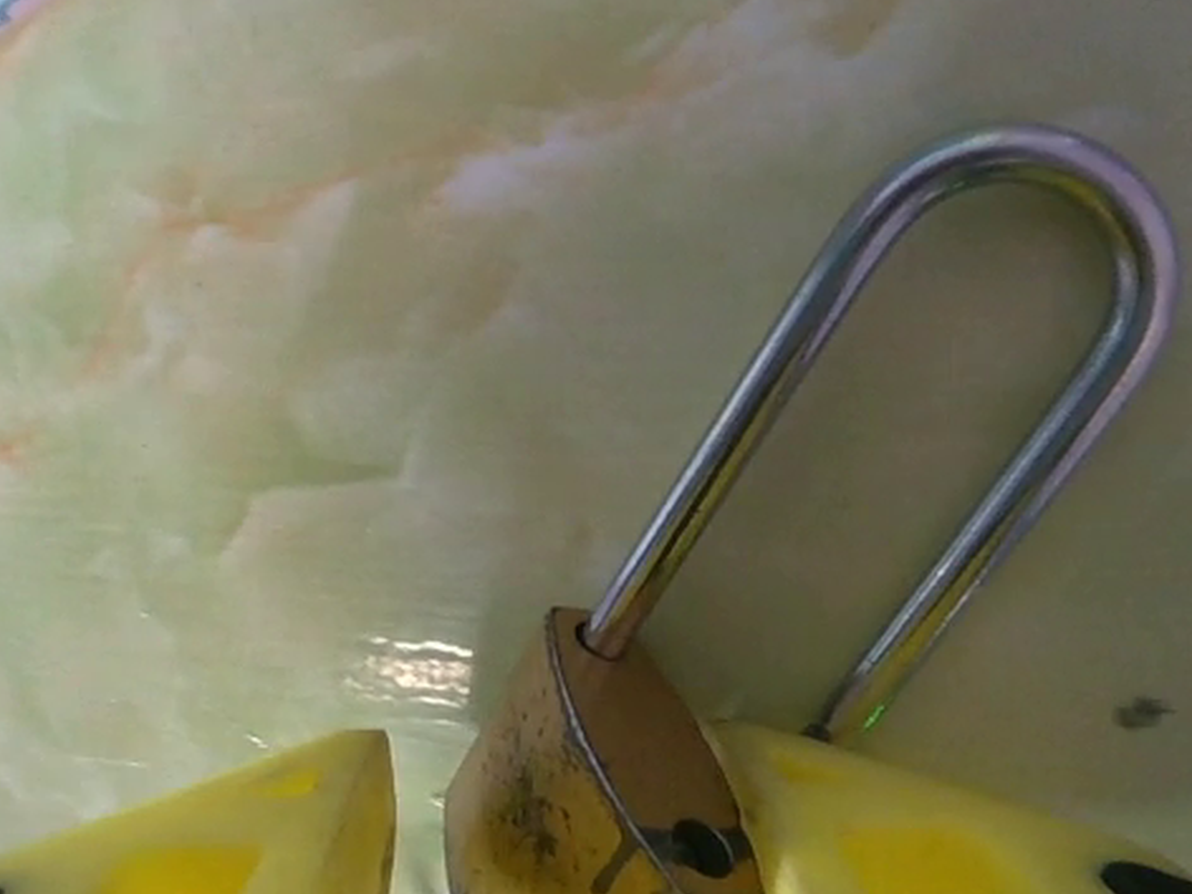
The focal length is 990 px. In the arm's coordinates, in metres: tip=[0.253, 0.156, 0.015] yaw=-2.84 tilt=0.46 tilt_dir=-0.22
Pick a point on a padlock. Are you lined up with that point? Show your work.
Padlock: pixel (602, 862)
Going straight down, the gripper lands at: (551, 770)
Offset right in the picture ≈ 0.010 m
Offset up in the picture ≈ 0.003 m
Picture right, in the arm's axes = (cos(yaw), sin(yaw)) = (cos(-2.84), sin(-2.84)) = (-0.955, -0.297)
Picture up, in the arm's axes = (-sin(yaw), cos(yaw)) = (0.297, -0.955)
Move = offset right * picture right + offset up * picture up = 0.010 * (-0.955, -0.297) + 0.003 * (0.297, -0.955) = (-0.009, -0.006) m
Target = tip + move = (0.253, 0.156) + (-0.009, -0.006) = (0.244, 0.150) m
Distance to move = sqrt((-0.009)^2 + (-0.006)^2) = 0.011 m
Lined up (within 0.02 m)? 0.011 < 0.02, so yes
